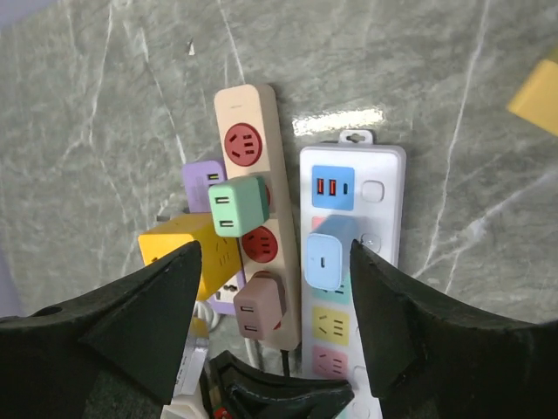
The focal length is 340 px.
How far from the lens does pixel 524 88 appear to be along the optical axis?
0.666 ft

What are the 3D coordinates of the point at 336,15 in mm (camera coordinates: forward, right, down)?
(259, 39, -146)

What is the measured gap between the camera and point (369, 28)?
0.252 metres

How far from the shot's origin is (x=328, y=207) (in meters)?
0.271

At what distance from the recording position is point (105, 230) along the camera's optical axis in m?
0.454

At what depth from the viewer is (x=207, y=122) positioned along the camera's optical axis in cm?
33.6

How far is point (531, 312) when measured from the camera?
0.256 metres

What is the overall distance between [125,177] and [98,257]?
146mm

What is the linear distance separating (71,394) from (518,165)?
27.2cm

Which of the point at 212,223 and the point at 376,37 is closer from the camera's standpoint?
the point at 376,37

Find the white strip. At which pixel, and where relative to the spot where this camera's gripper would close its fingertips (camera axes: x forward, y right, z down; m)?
(392, 218), offset (0.103, 0.084, -0.010)

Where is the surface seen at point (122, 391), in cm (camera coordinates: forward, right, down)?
(8.1, -3.9, 4.4)

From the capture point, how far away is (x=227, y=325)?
0.401 metres

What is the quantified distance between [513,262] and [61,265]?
588mm

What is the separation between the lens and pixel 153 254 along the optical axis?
0.283 m

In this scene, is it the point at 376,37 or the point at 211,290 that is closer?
the point at 376,37

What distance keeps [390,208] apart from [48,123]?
0.449 meters
